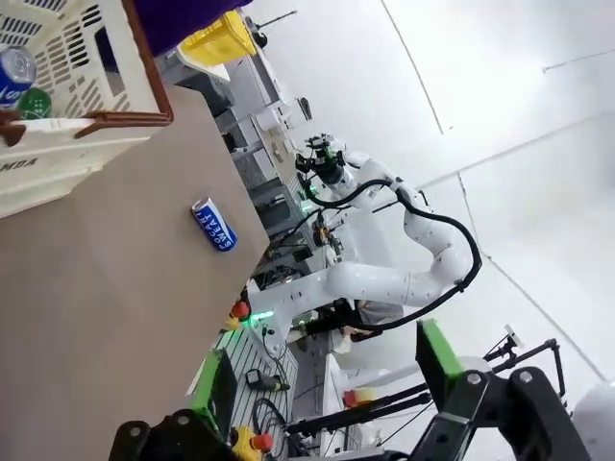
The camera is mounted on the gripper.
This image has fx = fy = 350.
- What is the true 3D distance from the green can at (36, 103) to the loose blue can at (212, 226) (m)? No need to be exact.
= 0.50
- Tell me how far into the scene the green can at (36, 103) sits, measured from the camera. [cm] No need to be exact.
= 32
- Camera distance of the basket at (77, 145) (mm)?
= 248
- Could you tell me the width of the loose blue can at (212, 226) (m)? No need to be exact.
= 0.06
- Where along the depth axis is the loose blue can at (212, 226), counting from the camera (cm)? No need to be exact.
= 78
